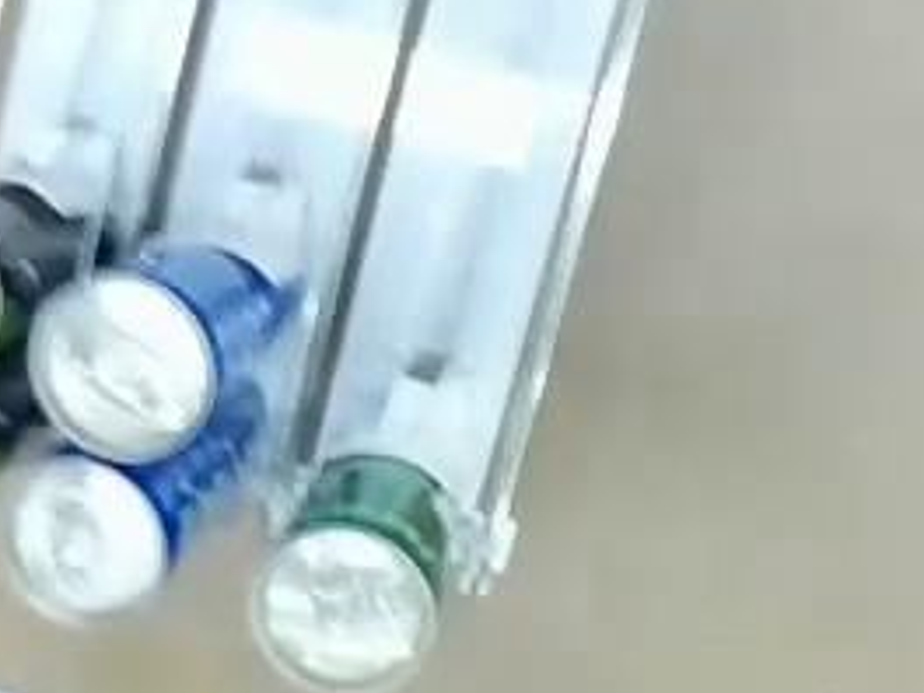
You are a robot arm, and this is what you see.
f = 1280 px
Q: For my lab report, what is the width of the green can? (in cm) A rough figure will do. Leave out the unit.
A: 5
Q: What is the distance between the camera and the green can? (in cm) A rough figure will do. Leave out the unit.
A: 35
